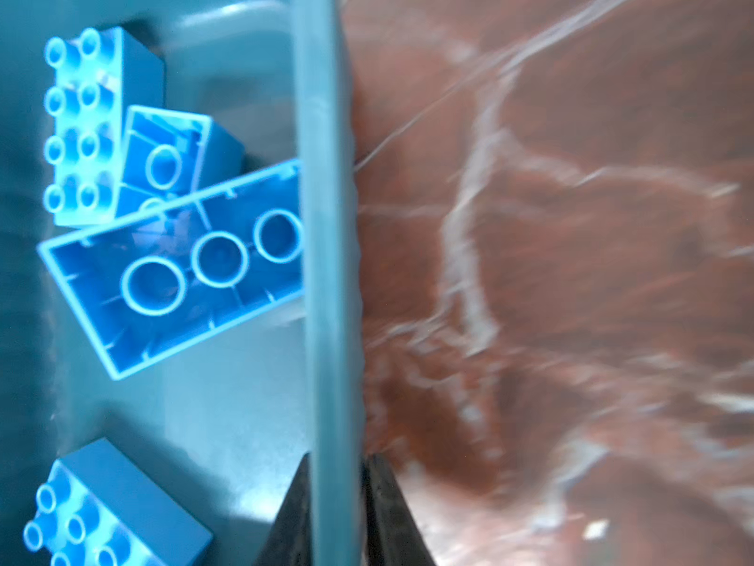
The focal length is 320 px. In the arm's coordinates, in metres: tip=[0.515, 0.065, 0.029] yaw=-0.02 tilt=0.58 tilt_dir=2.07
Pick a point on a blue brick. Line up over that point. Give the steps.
Blue brick: pixel (110, 73)
Spot straight below the gripper: (348, 444)
Error right in the image: about -0.079 m
Error up in the image: about 0.120 m
Image right, in the arm's axes = (cos(yaw), sin(yaw)) = (cos(-0.02), sin(-0.02)) = (1.000, -0.020)
Image up, in the arm's axes = (-sin(yaw), cos(yaw)) = (0.020, 1.000)
Move = error right * image right + error up * image up = -0.079 * (1.000, -0.020) + 0.120 * (0.020, 1.000) = (-0.077, 0.122) m
Goal = tip + move = (0.515, 0.065) + (-0.077, 0.122) = (0.438, 0.187) m
Length of the move = sqrt((-0.077)^2 + 0.122^2) = 0.144 m
Lined up to begin with (within 0.02 m)? 0.144 >= 0.02, so no
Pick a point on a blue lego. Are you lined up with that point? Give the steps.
Blue lego: pixel (106, 520)
Spot straight below the gripper: (348, 444)
Error right in the image: about -0.082 m
Error up in the image: about -0.026 m
Image right, in the arm's axes = (cos(yaw), sin(yaw)) = (cos(-0.02), sin(-0.02)) = (1.000, -0.020)
Image up, in the arm's axes = (-sin(yaw), cos(yaw)) = (0.020, 1.000)
Move = error right * image right + error up * image up = -0.082 * (1.000, -0.020) + (-0.026) * (0.020, 1.000) = (-0.083, -0.024) m
Goal = tip + move = (0.515, 0.065) + (-0.083, -0.024) = (0.432, 0.041) m
Length of the move = sqrt((-0.083)^2 + (-0.024)^2) = 0.086 m
Lined up (within 0.02 m)? 0.086 >= 0.02, so no
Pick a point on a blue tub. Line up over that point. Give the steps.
Blue tub: pixel (9, 394)
Spot straight below the gripper: (348, 444)
Error right in the image: about -0.135 m
Error up in the image: about 0.011 m
Image right, in the arm's axes = (cos(yaw), sin(yaw)) = (cos(-0.02), sin(-0.02)) = (1.000, -0.020)
Image up, in the arm's axes = (-sin(yaw), cos(yaw)) = (0.020, 1.000)
Move = error right * image right + error up * image up = -0.135 * (1.000, -0.020) + 0.011 * (0.020, 1.000) = (-0.135, 0.014) m
Goal = tip + move = (0.515, 0.065) + (-0.135, 0.014) = (0.380, 0.079) m
Length of the move = sqrt((-0.135)^2 + 0.014^2) = 0.136 m
Lined up to begin with (within 0.02 m)? 0.136 >= 0.02, so no
